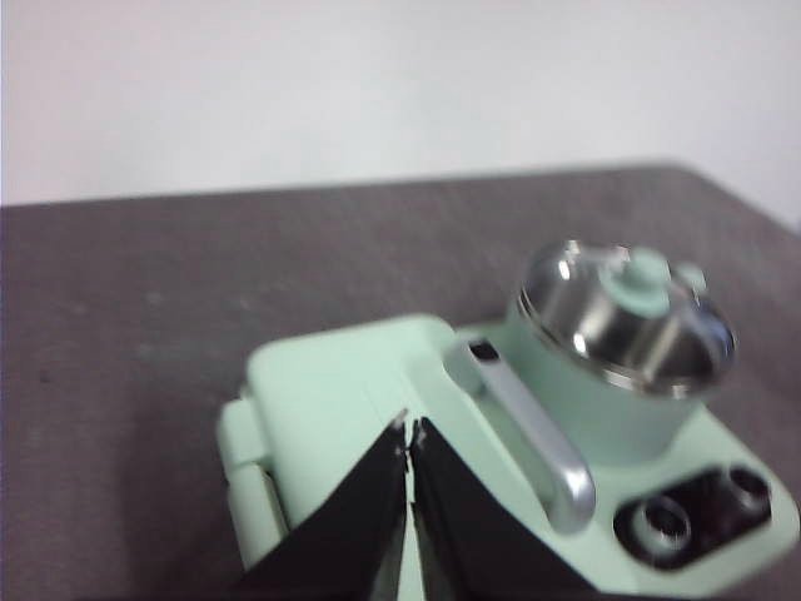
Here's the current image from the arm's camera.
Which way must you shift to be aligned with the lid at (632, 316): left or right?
Right for the lid at (632, 316).
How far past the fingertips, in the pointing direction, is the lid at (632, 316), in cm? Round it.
Roughly 26cm ahead of the tips.
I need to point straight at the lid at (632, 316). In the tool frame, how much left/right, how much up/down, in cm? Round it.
It's 16cm right and 8cm down.
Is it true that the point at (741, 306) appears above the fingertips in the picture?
Yes.
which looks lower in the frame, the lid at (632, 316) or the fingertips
In the frame, the fingertips appear lower than the lid at (632, 316).
